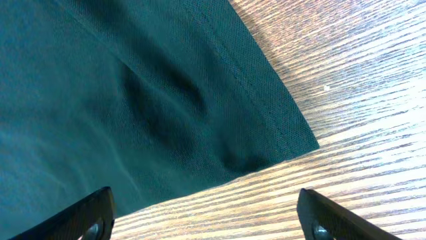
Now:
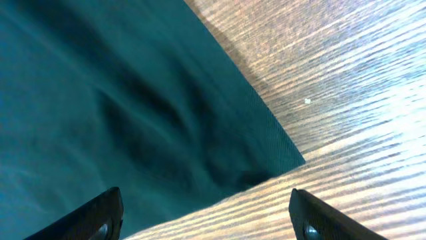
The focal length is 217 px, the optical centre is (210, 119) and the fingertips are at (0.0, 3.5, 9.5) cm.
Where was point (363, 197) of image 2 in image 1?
[371, 183]
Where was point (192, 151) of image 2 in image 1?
[209, 130]
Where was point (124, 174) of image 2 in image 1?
[141, 149]
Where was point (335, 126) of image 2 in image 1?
[351, 114]
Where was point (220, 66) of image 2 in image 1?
[245, 48]
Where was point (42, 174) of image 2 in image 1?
[59, 146]
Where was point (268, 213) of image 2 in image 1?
[277, 195]
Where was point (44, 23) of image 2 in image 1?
out of view
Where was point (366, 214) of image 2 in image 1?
[372, 200]
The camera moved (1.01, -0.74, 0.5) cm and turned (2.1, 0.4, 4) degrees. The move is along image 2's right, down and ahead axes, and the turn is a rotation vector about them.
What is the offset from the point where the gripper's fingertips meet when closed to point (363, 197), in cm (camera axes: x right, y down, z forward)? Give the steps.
Same point in image 1: (371, 183)
Lens distortion: small
With the camera's turn undone = (371, 183) rotated by (-2.1, -0.4, -4) degrees = (375, 180)
Parallax in y = 180 − 197 = -17 px
Pixels from centre = 180 − 119 = 61 px
Depth = (focal length × move down − pixels from centre × move ahead) / parallax = (217 × (-0.74) − 61 × 0.5) / (-17) = (-160.58 − 30.5) / (-17) = -191.08 / (-17) = 11.2 cm
Right of the camera = (x − centre x) × depth / focal length = (363 − 210) × 11.2 / 217 = 7.9 cm
Down from the camera = (y − centre y) × depth / focal length = (197 − 119) × 11.2 / 217 = 4.0 cm
Offset = (right, down, depth) − fingertips = (7.9, 4.0, 11.2) − (0.0, 3.5, 9.5) = (7.9, 0.5, 1.7) cm
Is that point where the fingertips would close? no
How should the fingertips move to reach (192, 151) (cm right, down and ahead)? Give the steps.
Same point in image 1: (209, 130)
Lens distortion: small
With the camera's turn undone = (209, 130) rotated by (-2.1, -0.4, -4) degrees = (209, 138)
Parallax in x = 209 − 192 = 17 px
Pixels from centre = 209 − 210 = -1 px
Depth = (focal length × move right − pixels from centre × move ahead) / parallax = (217 × 1.01 − (-1) × 0.5) / 17 = (219.17 − (-0.5)) / 17 = 219.67 / 17 = 12.9 cm
Right of the camera = (x − centre x) × depth / focal length = (192 − 210) × 12.9 / 217 = -1.1 cm
Down from the camera = (y − centre y) × depth / focal length = (151 − 119) × 12.9 / 217 = 1.9 cm
Offset = (right, down, depth) − fingertips = (-1.1, 1.9, 12.9) − (0.0, 3.5, 9.5) = (-1.1, -1.6, 3.4) cm
Is that point where the fingertips would close? no
